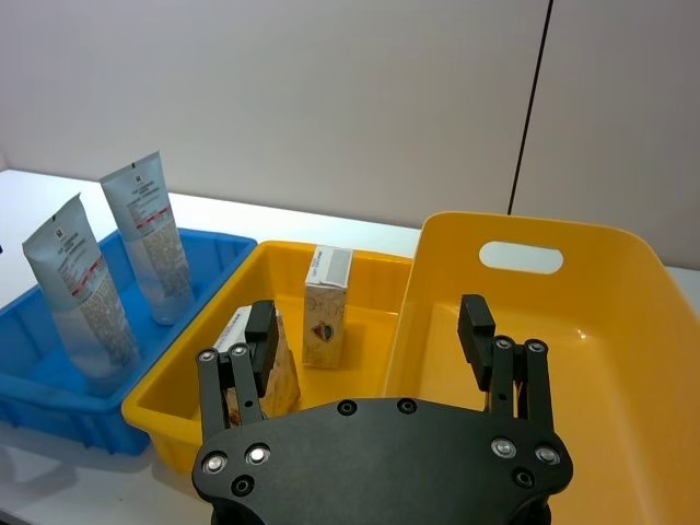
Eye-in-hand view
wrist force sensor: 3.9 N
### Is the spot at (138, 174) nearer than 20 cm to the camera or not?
No.

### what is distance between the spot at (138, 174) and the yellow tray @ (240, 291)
Straight line: 14.0 cm.

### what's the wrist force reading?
3.9 N

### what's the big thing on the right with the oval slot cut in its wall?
It's a yellow plastic bin with a handle hole.

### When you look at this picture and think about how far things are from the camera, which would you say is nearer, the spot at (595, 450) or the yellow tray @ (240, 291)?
The spot at (595, 450) is closer to the camera.

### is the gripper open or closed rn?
It's open, with the two fingers spread apart.

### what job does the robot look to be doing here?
Sorting packaged goods between bins

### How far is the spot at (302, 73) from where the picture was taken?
Approximately 56.3 cm.

